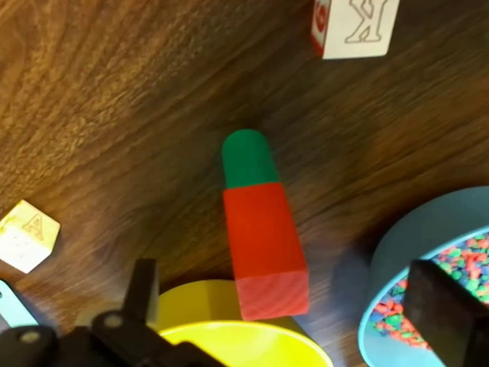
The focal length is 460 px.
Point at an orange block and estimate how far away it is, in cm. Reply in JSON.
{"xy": [272, 277], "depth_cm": 18.6}
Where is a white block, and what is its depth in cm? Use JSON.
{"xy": [354, 19], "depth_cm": 20.6}
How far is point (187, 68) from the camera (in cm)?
24.9
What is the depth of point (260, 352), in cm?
40.5
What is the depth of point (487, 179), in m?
0.31
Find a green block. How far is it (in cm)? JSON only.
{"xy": [250, 170], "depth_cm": 24.1}
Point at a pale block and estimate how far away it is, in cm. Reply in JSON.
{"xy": [26, 233], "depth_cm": 29.0}
